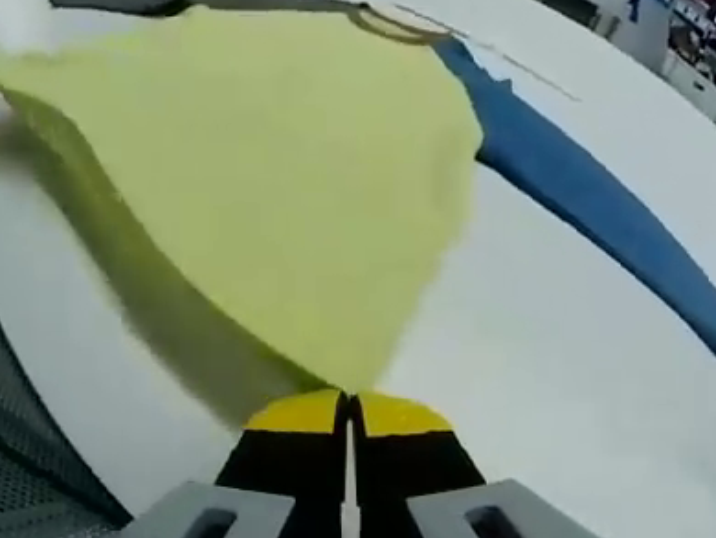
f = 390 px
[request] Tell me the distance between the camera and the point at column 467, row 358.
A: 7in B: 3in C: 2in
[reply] A
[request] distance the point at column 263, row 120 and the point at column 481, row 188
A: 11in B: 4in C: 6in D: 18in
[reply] C
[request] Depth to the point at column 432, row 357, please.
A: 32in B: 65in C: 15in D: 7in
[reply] D
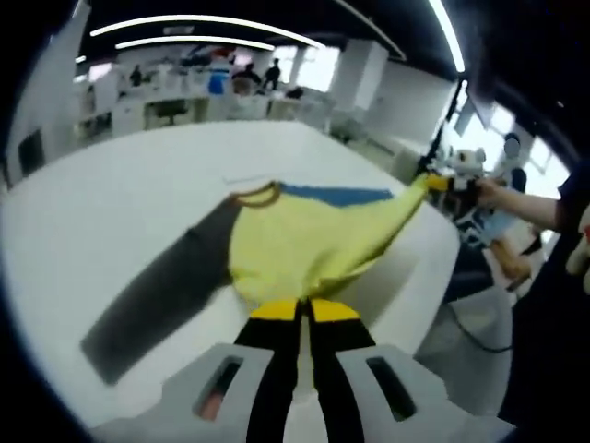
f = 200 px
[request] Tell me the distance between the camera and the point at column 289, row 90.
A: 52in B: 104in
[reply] B
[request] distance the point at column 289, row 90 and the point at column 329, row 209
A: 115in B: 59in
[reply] A
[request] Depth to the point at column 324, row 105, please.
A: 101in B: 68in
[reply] A
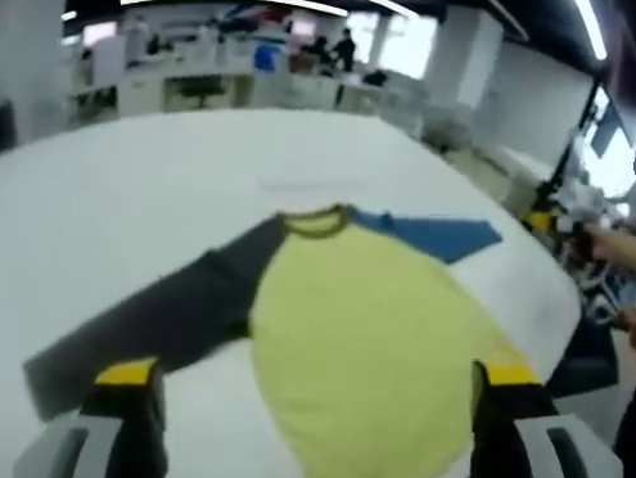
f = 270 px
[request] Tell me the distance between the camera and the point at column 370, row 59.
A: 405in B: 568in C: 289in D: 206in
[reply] D
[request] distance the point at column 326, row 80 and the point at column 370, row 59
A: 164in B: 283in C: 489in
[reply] A
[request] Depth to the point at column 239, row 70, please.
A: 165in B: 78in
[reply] B
